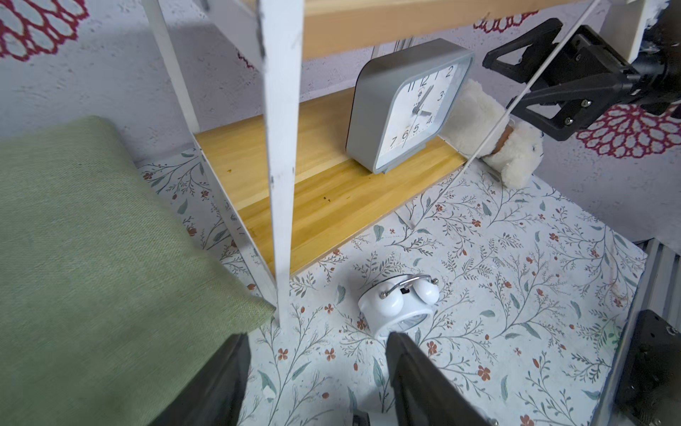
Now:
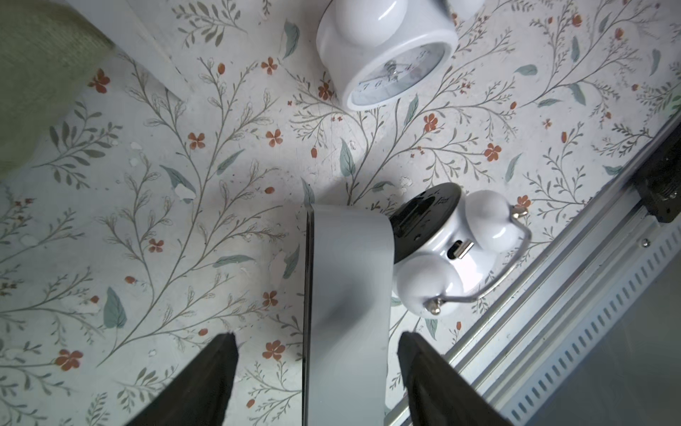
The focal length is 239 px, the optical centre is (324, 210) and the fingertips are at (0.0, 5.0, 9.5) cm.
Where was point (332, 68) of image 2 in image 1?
[367, 317]
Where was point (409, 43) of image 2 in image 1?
[408, 315]
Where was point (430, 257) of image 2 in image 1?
out of view
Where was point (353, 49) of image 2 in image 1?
[380, 315]
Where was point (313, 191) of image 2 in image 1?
[356, 398]
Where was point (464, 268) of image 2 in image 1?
out of view
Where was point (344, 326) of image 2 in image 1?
out of view
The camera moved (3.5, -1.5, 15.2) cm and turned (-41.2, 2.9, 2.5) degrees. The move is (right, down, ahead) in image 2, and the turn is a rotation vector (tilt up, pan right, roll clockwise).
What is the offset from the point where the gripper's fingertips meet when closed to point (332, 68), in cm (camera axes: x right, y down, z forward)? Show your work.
In image 1: (367, 317)
Lens distortion: small, but non-square pixels can throw off triangulation
Depth by eye: about 15.7 cm
Right of the camera: about 0.5 cm
Down from the camera: about -8.8 cm
From the fingertips = (right, down, depth) - fingertips = (0.5, -8.8, 15.7) - (0.0, 5.0, 9.5) = (0.5, -13.8, 6.2) cm
If I closed now, would that point be between the fingertips? no
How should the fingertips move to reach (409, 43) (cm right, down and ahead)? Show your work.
In image 1: (408, 315)
Lens distortion: small, but non-square pixels can throw off triangulation
Depth by eye: about 12.4 cm
Right of the camera: about 4.5 cm
Down from the camera: about -8.2 cm
From the fingertips = (right, down, depth) - fingertips = (4.5, -8.2, 12.4) - (0.0, 5.0, 9.5) = (4.5, -13.2, 2.9) cm
If I closed now, would that point be between the fingertips? no
